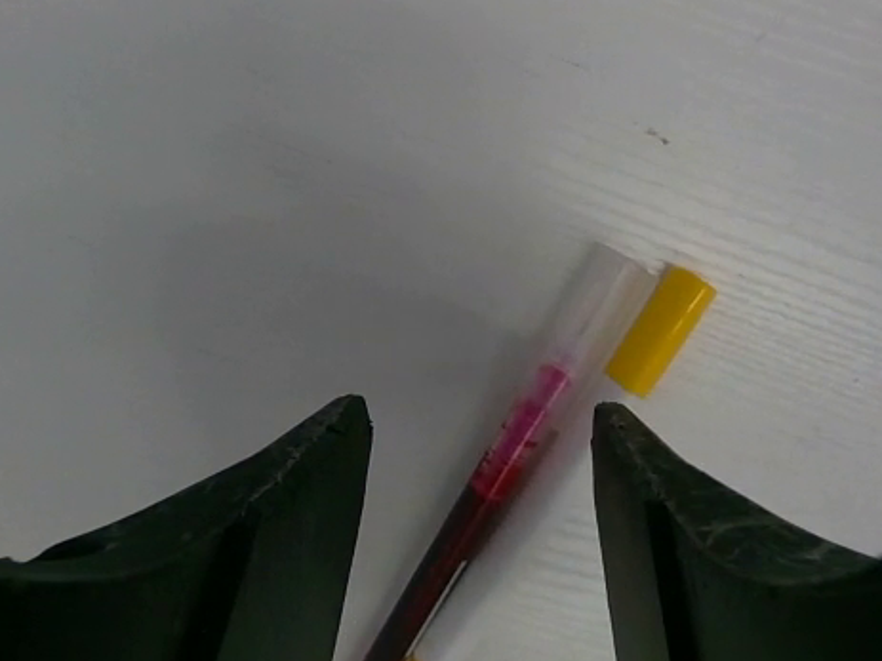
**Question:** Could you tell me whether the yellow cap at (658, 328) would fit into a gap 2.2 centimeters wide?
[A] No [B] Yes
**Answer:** B

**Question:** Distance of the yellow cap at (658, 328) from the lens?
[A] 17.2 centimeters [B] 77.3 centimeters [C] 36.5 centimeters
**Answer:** A

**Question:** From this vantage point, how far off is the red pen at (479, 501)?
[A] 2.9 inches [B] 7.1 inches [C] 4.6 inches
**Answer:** B

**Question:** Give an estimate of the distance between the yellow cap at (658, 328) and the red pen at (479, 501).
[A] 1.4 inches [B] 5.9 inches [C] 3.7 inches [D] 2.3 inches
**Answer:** D

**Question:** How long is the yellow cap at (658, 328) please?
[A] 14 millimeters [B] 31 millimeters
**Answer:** B

